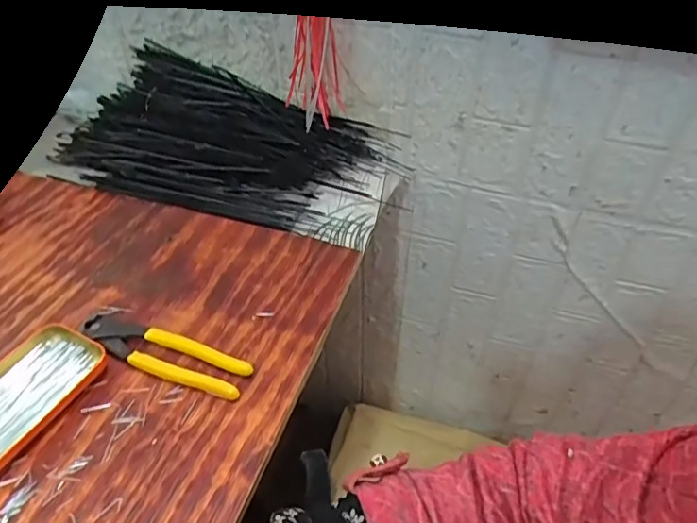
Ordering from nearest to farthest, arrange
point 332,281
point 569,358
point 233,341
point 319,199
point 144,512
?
point 144,512 → point 233,341 → point 332,281 → point 319,199 → point 569,358

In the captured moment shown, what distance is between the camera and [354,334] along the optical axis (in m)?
1.126

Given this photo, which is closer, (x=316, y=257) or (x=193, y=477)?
(x=193, y=477)

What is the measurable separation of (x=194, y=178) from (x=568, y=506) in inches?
22.95

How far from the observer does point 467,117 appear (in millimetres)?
734

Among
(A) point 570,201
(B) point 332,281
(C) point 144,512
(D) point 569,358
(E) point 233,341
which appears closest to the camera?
(C) point 144,512

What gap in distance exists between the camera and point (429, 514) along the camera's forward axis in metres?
0.324

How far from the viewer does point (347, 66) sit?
0.729m

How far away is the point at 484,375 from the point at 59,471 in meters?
0.818

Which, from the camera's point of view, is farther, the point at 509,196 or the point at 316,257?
the point at 509,196

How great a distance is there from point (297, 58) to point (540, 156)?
13.60 inches

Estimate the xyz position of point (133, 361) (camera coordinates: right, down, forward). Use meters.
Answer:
(-0.192, 0.089, 0.490)

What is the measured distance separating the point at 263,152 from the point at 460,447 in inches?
26.73

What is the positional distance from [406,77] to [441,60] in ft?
0.172

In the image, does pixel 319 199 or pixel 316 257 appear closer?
pixel 316 257

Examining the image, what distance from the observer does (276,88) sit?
0.791 meters

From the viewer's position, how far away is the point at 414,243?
2.955ft

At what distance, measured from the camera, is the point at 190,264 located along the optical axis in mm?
598

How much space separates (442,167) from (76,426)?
56.4 cm

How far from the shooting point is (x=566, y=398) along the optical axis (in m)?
1.040

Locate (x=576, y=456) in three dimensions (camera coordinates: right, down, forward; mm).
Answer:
(132, 113, 317)

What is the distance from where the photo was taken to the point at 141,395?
0.477m

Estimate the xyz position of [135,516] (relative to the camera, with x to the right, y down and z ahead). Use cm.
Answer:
(-15.5, 18.6, 40.0)
